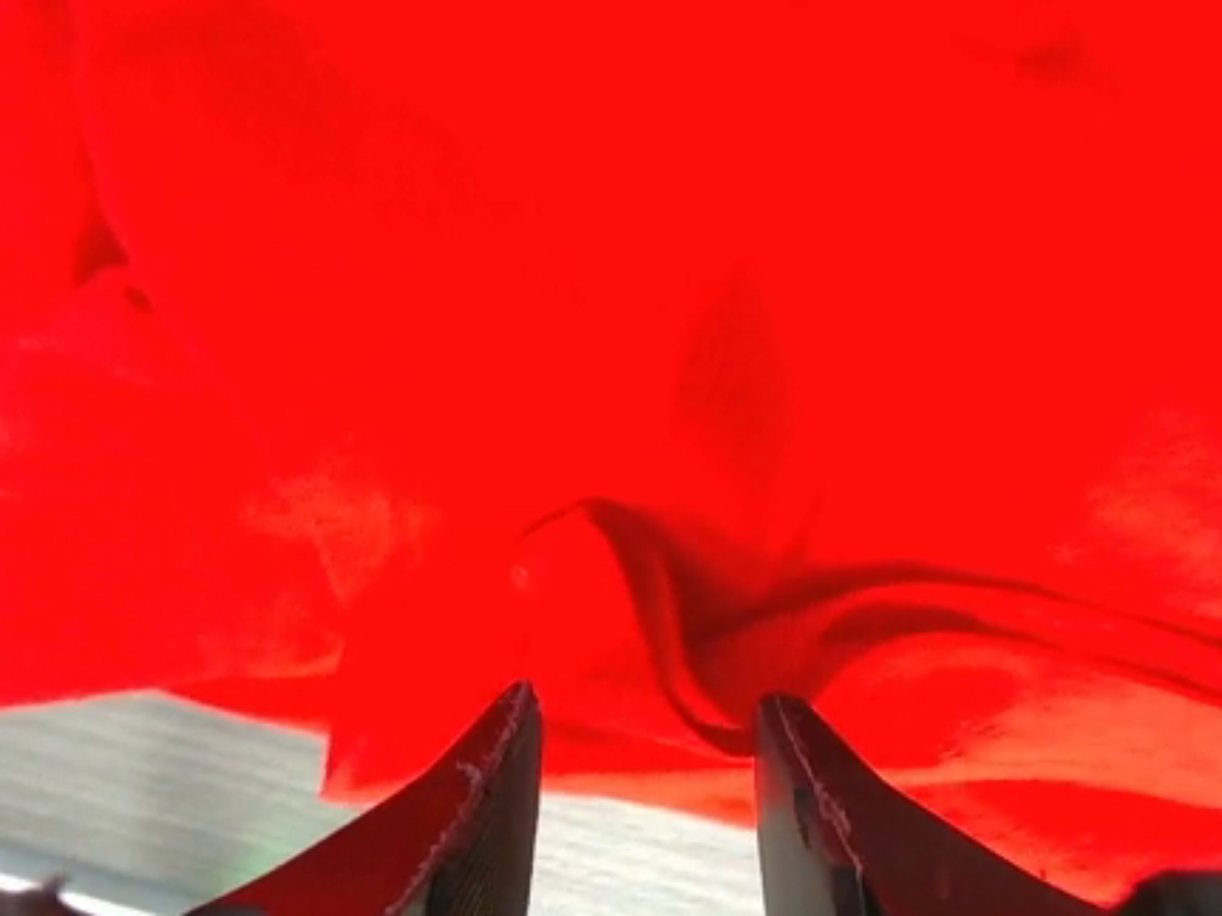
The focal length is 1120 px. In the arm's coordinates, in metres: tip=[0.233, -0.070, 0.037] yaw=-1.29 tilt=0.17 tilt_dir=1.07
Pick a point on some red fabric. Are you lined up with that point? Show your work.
Red fabric: at (1002, 324)
Spot straight below the gripper: (655, 702)
Gap right in the image ≈ 0.038 m
Gap up in the image ≈ 0.049 m
Image right, in the arm's axes = (cos(yaw), sin(yaw)) = (cos(-1.29), sin(-1.29)) = (0.277, -0.961)
Image up, in the arm's axes = (-sin(yaw), cos(yaw)) = (0.961, 0.277)
Move = gap right × image right + gap up × image up = 0.038 × (0.277, -0.961) + 0.049 × (0.961, 0.277) = (0.058, -0.023) m
New position = tip + move = (0.233, -0.070) + (0.058, -0.023) = (0.291, -0.093) m
Length of the move = √(0.058² + (-0.023)²) = 0.062 m
Lined up (within 0.02 m)? 0.062 ≥ 0.02, so no
